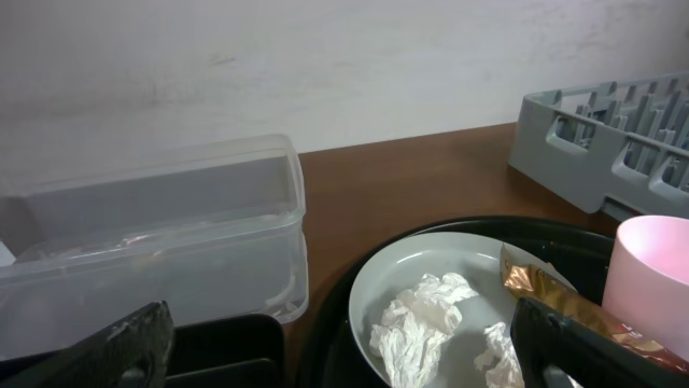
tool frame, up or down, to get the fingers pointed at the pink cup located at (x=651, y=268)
down

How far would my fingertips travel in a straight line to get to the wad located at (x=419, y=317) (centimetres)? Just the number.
18.4

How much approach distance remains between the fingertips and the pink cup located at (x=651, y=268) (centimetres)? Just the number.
10.1

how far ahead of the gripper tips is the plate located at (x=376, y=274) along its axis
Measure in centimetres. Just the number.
19.1

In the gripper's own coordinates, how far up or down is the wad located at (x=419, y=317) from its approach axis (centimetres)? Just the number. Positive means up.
-12.4

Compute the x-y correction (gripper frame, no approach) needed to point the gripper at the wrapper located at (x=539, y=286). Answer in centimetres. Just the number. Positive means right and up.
(15.6, -11.5)

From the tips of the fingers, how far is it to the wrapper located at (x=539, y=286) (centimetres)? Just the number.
24.2

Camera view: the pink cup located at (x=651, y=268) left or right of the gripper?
right

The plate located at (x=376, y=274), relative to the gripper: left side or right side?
right

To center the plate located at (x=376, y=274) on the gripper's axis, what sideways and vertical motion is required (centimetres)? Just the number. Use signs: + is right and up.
(3.0, -13.9)

